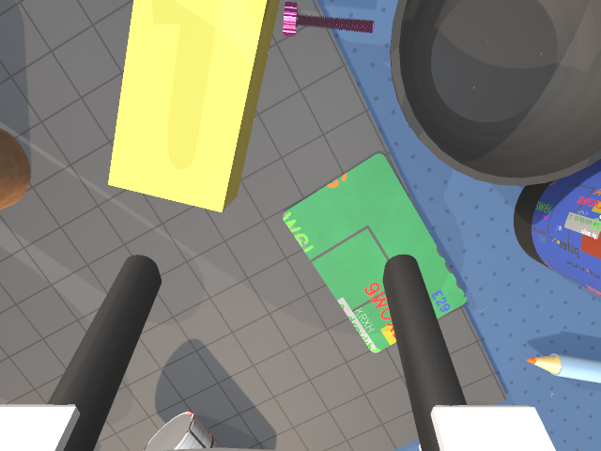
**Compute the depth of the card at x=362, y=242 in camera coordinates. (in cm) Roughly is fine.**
18

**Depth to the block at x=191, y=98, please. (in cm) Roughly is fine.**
13

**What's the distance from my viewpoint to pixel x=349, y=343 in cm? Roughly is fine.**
20

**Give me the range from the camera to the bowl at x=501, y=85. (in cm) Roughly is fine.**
17

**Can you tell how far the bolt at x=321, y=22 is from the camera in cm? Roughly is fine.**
16

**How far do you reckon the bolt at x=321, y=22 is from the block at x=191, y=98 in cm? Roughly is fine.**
6

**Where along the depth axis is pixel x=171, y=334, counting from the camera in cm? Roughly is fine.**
20

